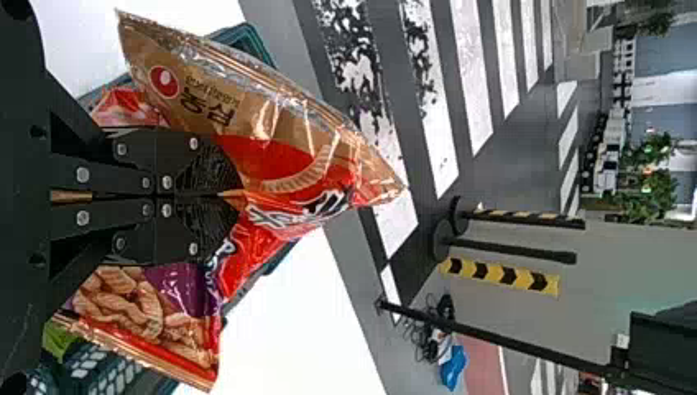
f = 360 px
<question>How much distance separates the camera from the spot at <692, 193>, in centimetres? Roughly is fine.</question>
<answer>The spot at <692, 193> sits about 998 cm away.</answer>
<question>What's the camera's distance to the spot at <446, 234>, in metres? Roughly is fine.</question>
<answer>Around 2.66 m.</answer>
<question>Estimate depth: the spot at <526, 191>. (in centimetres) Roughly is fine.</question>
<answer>Around 459 cm.</answer>
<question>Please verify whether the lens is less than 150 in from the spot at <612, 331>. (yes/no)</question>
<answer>yes</answer>
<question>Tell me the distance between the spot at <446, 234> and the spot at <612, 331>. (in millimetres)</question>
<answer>About 1146 mm.</answer>
